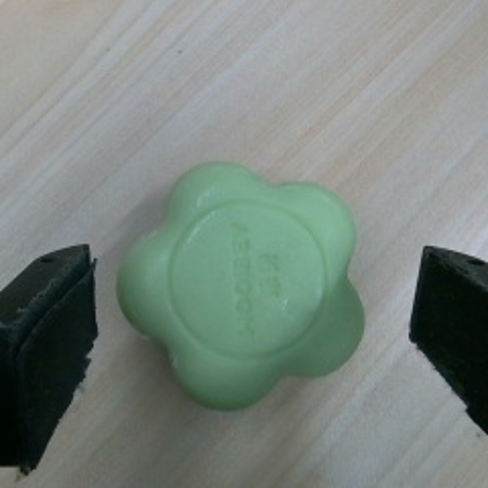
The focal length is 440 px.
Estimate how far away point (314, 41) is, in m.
0.155
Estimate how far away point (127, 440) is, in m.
0.133
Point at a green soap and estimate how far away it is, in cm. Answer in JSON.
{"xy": [238, 293], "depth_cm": 10.4}
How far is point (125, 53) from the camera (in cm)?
15.3
